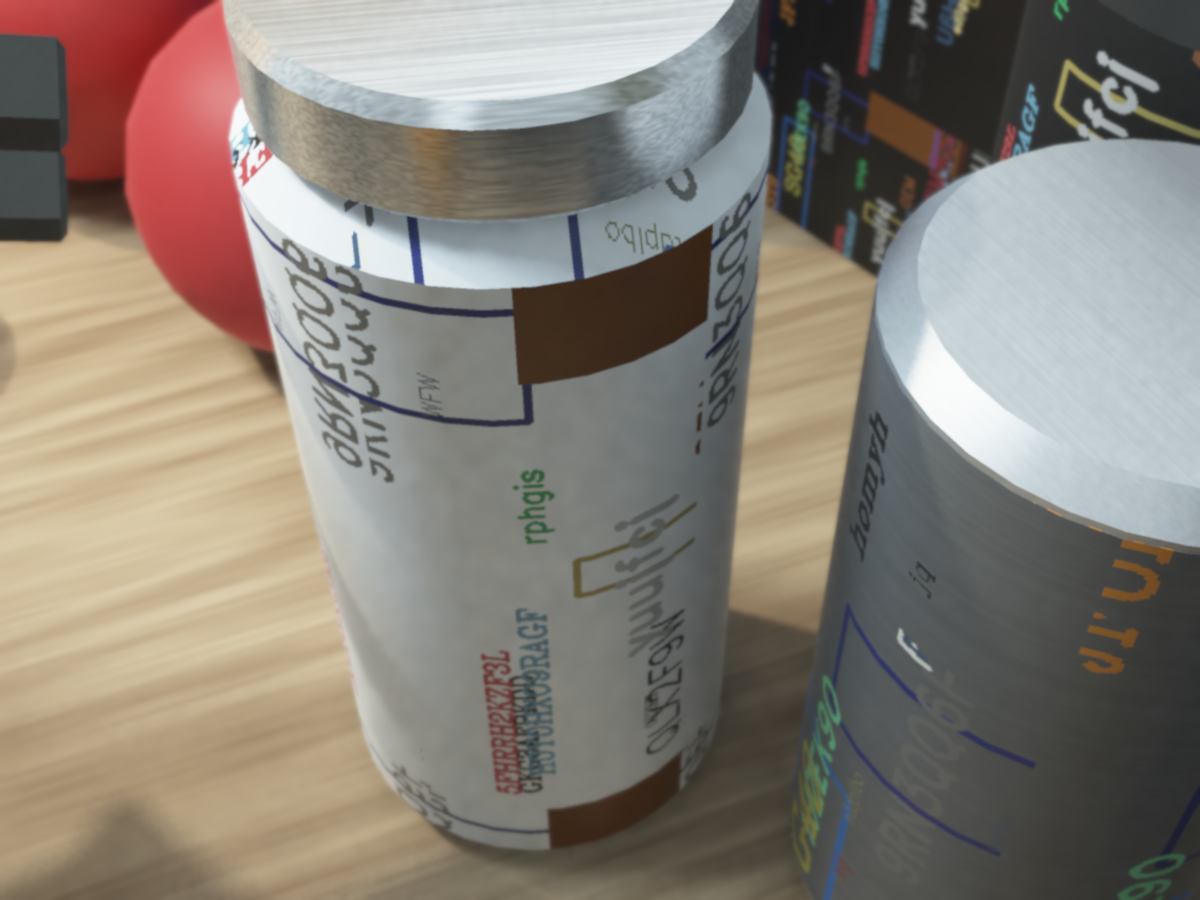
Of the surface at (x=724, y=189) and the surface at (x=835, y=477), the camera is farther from the surface at (x=835, y=477).
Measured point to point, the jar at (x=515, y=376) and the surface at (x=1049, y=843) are 9 cm apart.
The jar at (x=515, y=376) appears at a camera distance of 16 cm.
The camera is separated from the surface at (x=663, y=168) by 15 cm.
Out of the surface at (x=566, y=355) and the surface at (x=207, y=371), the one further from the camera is the surface at (x=207, y=371).
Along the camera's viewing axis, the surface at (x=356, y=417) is 18 cm out.
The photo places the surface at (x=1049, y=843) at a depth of 18 cm.
